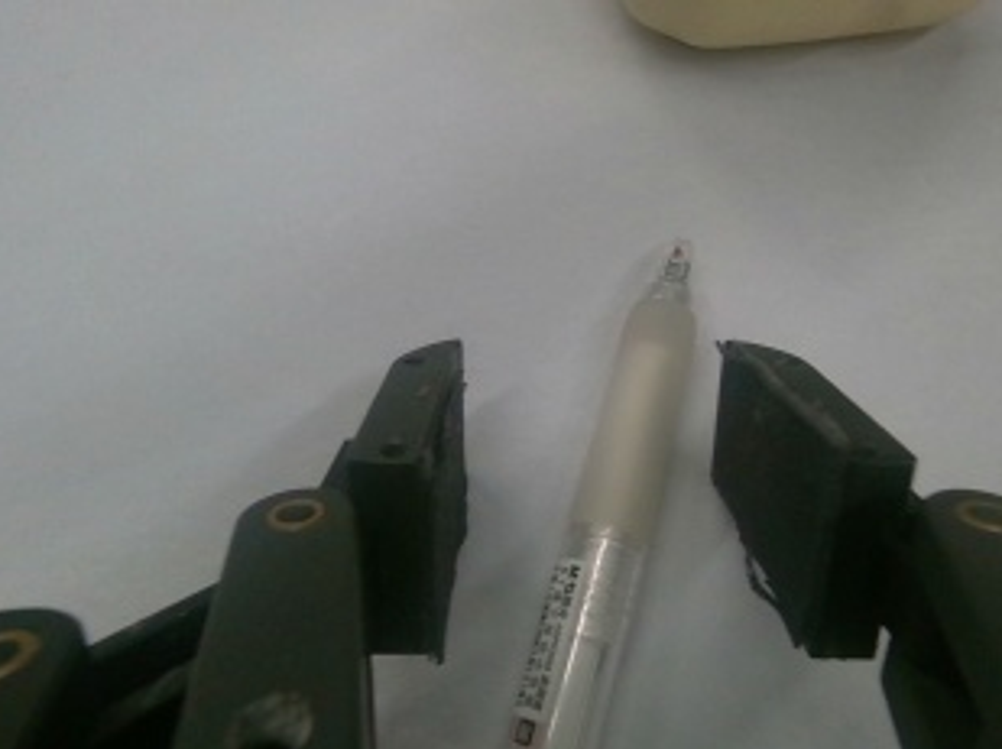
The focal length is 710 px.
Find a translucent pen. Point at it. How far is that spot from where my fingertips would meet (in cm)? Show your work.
Where the fingertips would meet: at (584, 401), depth ≈ 11.2 cm
Translucent pen: at (591, 591), depth ≈ 9.9 cm
Ahead = object depth − fingertip depth = 9.9 − 11.2 = -1.3 cm
Right of the fingertips ≈ 0.0 cm
Down from the fingertips ≈ 2.6 cm
Total distance = √(ahead² + right² + down²) = √((-1.3)² + 0.0² + 2.6²) = 2.9 cm
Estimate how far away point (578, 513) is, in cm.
10.5
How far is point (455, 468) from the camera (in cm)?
8.7
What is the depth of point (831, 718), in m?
0.093
